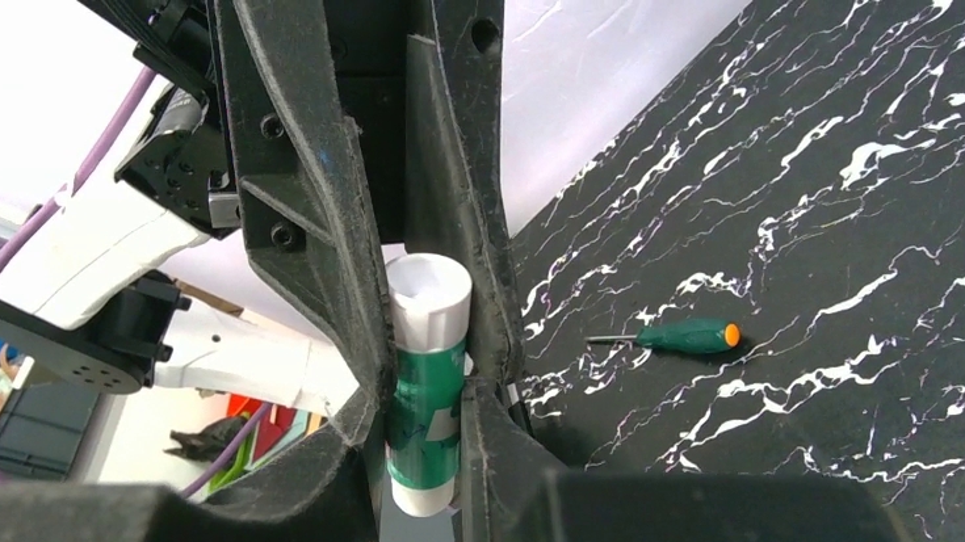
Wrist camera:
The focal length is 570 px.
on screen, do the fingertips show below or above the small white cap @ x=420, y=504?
above

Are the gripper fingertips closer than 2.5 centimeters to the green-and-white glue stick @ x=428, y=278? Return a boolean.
false

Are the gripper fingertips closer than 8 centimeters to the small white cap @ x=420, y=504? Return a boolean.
true

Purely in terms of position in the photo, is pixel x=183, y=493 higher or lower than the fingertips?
lower

